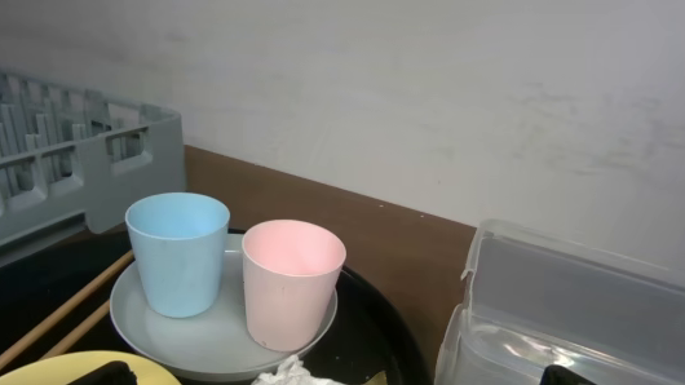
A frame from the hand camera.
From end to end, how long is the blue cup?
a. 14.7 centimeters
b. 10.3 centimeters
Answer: b.
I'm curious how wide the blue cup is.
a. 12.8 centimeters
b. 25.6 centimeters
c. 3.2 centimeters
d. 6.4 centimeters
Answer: d.
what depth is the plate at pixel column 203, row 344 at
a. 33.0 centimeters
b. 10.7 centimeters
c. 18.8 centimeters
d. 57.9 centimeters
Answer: a.
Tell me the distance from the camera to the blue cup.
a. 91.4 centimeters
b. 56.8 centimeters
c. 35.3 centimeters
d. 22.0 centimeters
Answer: c.
